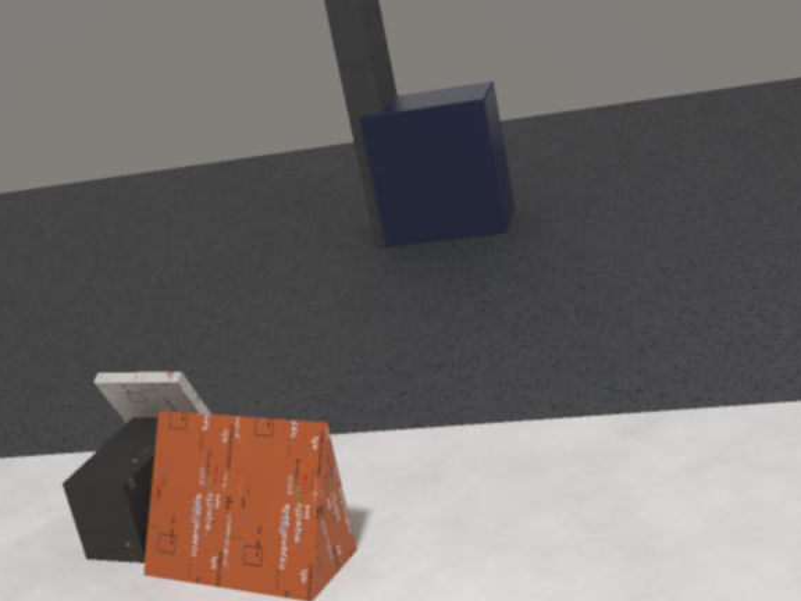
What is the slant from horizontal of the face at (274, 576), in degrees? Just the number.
58
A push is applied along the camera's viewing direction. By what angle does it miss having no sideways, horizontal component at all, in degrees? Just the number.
69
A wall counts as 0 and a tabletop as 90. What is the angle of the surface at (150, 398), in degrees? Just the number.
26
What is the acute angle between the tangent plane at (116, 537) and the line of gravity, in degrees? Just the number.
0
